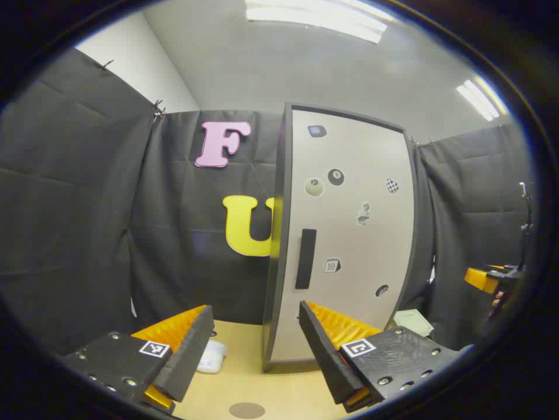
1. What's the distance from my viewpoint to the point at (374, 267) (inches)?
16.4 in.
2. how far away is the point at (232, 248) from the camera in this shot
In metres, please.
0.909 m.
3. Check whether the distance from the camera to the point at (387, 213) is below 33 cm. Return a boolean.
False
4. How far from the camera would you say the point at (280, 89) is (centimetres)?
233.3 cm.
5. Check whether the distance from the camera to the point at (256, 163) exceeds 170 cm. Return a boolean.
False
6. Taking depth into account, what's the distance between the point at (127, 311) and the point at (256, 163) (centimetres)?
124.5 cm.
